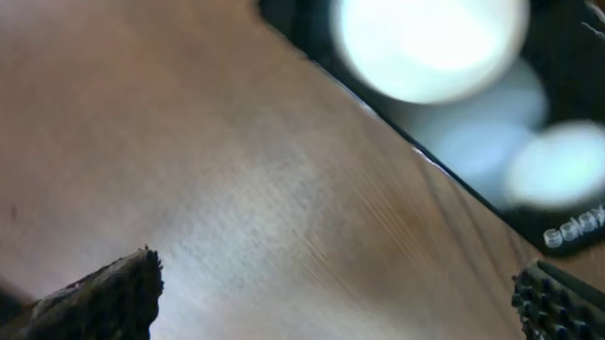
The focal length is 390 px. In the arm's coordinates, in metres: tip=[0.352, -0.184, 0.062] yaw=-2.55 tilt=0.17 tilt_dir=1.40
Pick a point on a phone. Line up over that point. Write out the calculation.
Phone: pixel (573, 143)
Spot straight below the gripper: (366, 131)
Gap right in the image ≈ 0.078 m
Gap up in the image ≈ 0.003 m
Image right, in the arm's axes = (cos(yaw), sin(yaw)) = (cos(-2.55), sin(-2.55)) = (-0.830, -0.558)
Image up, in the arm's axes = (-sin(yaw), cos(yaw)) = (0.558, -0.830)
Move = gap right × image right + gap up × image up = 0.078 × (-0.830, -0.558) + 0.003 × (0.558, -0.830) = (-0.063, -0.046) m
Goal = tip + move = (0.352, -0.184) + (-0.063, -0.046) = (0.289, -0.230) m
Distance to move = √((-0.063)² + (-0.046)²) = 0.078 m
Lined up to begin with (within 0.02 m)? 0.078 ≥ 0.02, so no
